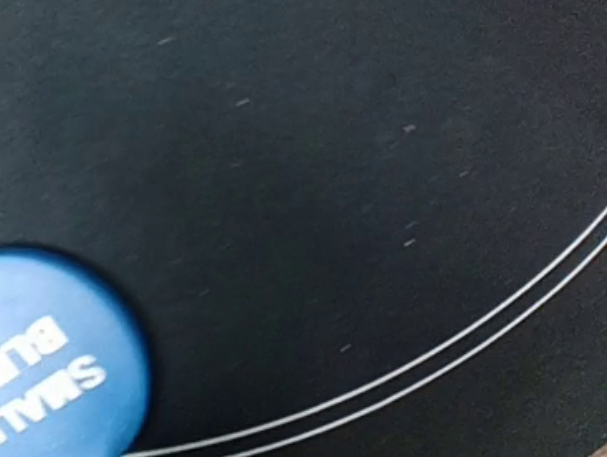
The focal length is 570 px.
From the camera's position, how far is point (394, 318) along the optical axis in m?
0.104

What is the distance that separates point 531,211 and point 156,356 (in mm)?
76

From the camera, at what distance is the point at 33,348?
90 millimetres

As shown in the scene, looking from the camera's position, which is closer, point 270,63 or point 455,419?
point 270,63

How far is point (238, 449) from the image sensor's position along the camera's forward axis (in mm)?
105

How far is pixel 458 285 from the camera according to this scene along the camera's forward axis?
0.346ft

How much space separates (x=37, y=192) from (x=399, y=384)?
0.251 feet

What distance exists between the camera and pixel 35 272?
8.9 cm

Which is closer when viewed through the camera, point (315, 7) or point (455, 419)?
point (315, 7)

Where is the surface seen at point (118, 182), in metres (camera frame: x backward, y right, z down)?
(-0.091, -0.031, -0.008)

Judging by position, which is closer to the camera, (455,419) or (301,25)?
(301,25)

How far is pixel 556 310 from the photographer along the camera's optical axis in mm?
111

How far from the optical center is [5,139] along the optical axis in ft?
0.284

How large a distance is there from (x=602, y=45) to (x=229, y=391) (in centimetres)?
10.1

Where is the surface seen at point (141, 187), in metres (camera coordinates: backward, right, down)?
(-0.092, -0.027, -0.007)

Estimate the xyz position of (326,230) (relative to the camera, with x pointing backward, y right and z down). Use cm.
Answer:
(-9.9, 0.4, 0.0)

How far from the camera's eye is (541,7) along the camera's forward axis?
9.7cm

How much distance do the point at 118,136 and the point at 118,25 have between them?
1.9 centimetres

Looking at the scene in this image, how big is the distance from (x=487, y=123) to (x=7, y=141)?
85 millimetres

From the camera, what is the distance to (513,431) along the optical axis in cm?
11.5

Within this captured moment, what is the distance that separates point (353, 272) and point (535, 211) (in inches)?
1.51
